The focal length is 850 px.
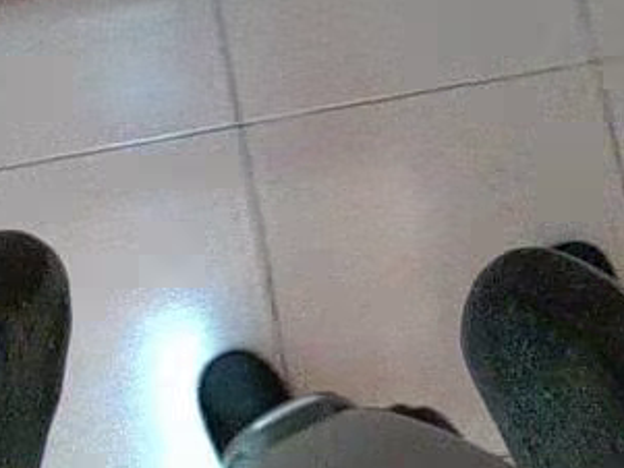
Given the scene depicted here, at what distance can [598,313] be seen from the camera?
0.087 metres

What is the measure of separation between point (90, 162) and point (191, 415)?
0.221m

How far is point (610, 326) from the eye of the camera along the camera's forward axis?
85 millimetres

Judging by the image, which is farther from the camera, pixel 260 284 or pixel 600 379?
pixel 260 284

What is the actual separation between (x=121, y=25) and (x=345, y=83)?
19.1 cm

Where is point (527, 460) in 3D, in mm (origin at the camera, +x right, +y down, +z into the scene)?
(23, 24, 94)

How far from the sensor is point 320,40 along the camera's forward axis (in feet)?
2.296

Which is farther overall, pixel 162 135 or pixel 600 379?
pixel 162 135

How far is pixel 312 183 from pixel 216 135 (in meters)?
0.087

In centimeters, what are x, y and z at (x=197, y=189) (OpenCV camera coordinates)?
(-9.4, -3.7, 67.9)

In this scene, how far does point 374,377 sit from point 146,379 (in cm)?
18.1

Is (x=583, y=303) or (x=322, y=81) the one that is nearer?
(x=583, y=303)

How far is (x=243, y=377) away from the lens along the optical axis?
651 millimetres

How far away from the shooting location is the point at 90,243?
2.201 ft

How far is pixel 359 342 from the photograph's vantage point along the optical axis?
677mm

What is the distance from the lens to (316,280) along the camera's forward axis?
680mm

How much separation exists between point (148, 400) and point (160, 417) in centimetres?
1.6

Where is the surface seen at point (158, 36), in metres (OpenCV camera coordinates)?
(-0.126, -0.163, 0.674)

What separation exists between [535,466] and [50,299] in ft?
0.182

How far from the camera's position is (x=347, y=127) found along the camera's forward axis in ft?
2.276

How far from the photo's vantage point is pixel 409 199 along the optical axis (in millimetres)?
692
